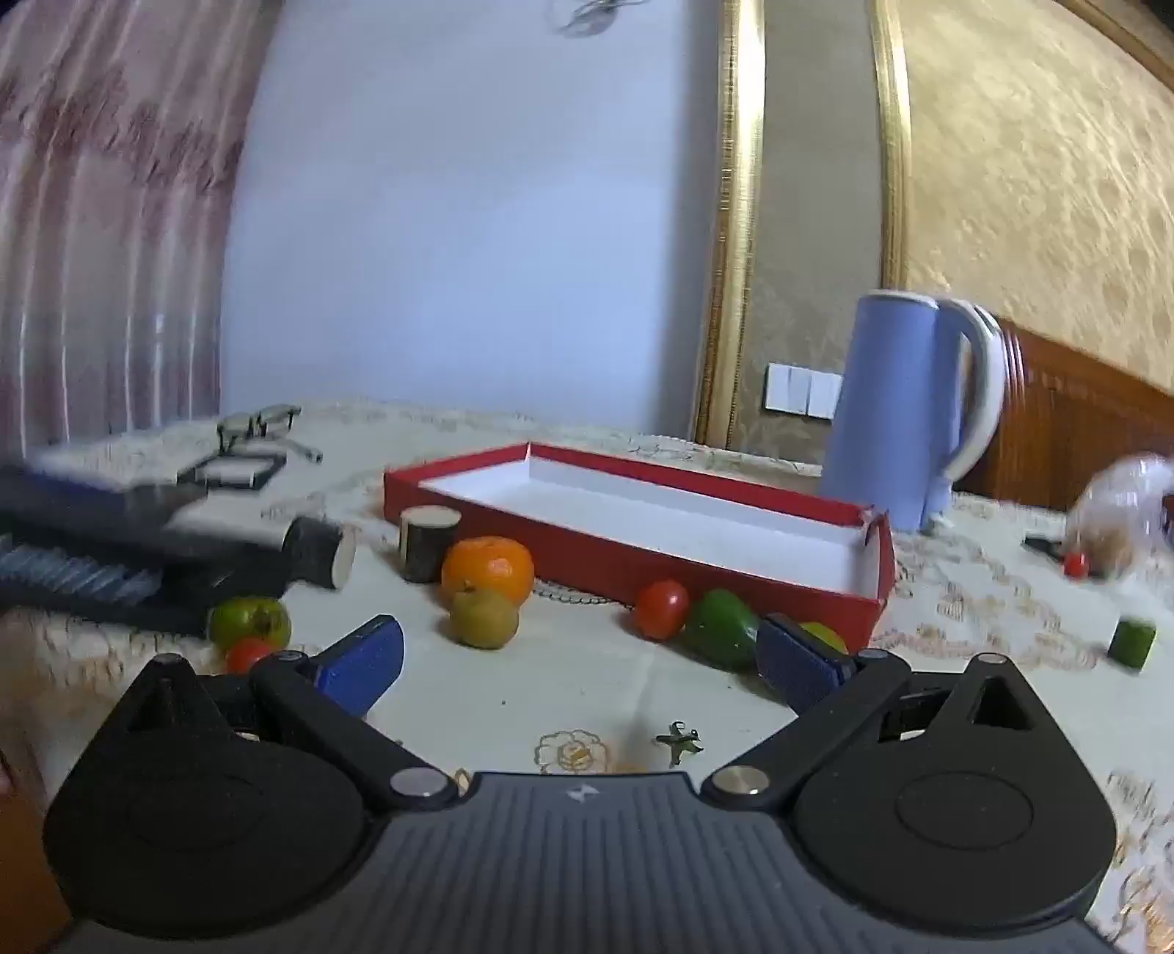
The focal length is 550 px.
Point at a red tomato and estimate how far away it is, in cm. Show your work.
Location: (662, 607)
Edges: (651, 639), (671, 580)
Size in pixels = √((671 − 651)² + (639 − 580)²) = 62 px
Real size ≈ 2.9 cm
Distance from the camera = focal length × real size / size in pixels = 550 × 2.9 / 62 = 25.7 cm
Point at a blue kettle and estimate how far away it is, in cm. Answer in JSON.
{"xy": [899, 445], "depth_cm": 45.4}
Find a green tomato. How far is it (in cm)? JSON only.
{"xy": [242, 617], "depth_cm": 18.9}
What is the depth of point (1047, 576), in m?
0.364
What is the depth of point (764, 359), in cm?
99.6
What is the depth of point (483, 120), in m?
1.023
